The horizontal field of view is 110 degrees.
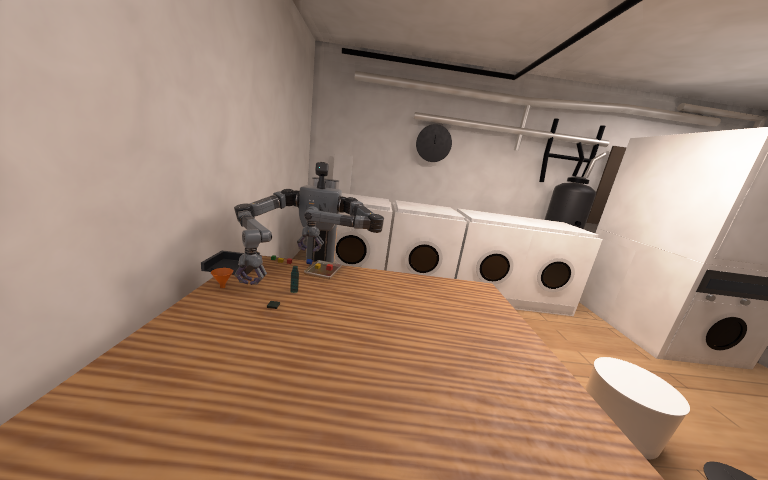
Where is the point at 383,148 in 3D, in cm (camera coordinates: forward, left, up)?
(419.3, 0.8, 140.1)

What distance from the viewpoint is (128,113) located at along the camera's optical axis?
119.8 cm

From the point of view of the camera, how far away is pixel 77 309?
3.571 feet

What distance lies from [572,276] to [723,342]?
1.38m

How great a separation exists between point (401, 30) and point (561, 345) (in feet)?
12.66

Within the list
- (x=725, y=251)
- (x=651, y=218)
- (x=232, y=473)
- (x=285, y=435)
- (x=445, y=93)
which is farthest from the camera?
(x=445, y=93)

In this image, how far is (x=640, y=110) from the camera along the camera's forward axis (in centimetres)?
391.1

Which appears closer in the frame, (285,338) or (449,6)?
(285,338)

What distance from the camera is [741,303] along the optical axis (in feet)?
8.47

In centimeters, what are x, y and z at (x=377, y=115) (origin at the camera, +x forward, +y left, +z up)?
(406.0, 9.6, 184.6)

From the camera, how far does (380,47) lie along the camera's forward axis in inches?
146.42

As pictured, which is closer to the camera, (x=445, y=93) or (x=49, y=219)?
(x=49, y=219)

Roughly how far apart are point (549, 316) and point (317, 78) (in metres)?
4.45

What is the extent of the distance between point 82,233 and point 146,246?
318 mm

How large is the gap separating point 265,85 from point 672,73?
4.64 meters

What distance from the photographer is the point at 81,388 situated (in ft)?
2.69

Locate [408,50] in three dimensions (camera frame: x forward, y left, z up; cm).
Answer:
(368.9, -33.0, 255.4)

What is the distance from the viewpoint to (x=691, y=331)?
2691 mm

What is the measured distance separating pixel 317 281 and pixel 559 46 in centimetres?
332.2

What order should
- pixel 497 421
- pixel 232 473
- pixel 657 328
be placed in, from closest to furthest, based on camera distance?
pixel 232 473 < pixel 497 421 < pixel 657 328

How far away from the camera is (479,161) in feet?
13.96

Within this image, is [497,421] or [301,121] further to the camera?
[301,121]

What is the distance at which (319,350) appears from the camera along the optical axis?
110.8 cm
